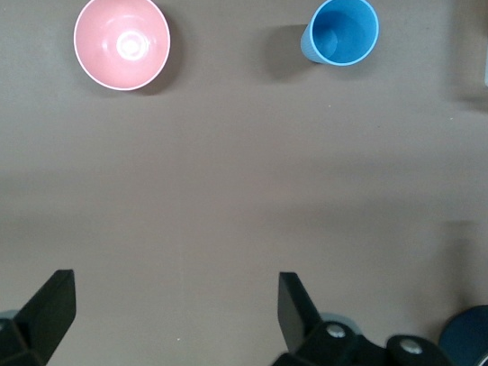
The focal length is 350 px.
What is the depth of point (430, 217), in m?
0.558
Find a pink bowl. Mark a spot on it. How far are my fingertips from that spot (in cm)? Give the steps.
Where the fingertips would meet: at (180, 279), depth ~ 16.4 cm
Pink bowl: at (121, 40), depth ~ 52.7 cm
Forward = object depth - fingertip depth = 52.7 - 16.4 = 36.3 cm
Right of the fingertips ~ -11.3 cm
Down from the fingertips ~ -23.0 cm
Straight-line distance = sqrt(forward**2 + right**2 + down**2) = sqrt(36.3**2 + (-11.3)**2 + (-23.0)**2) = 44.4 cm
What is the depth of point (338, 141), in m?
0.546
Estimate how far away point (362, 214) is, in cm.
56.2
